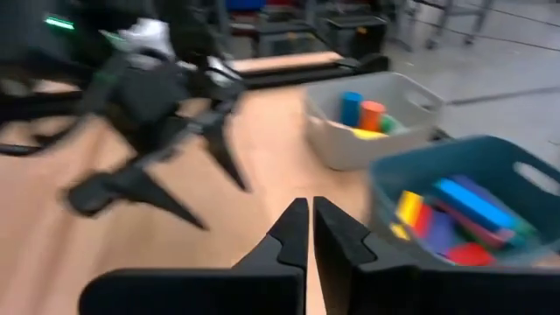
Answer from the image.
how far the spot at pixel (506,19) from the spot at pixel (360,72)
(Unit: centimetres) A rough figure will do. 505 cm
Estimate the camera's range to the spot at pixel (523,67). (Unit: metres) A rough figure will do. 2.91 m
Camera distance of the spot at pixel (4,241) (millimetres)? 322 mm
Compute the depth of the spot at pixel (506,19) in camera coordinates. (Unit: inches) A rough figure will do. 163 in
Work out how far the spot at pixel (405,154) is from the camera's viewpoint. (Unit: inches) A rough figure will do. 13 in
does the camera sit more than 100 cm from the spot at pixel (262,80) No
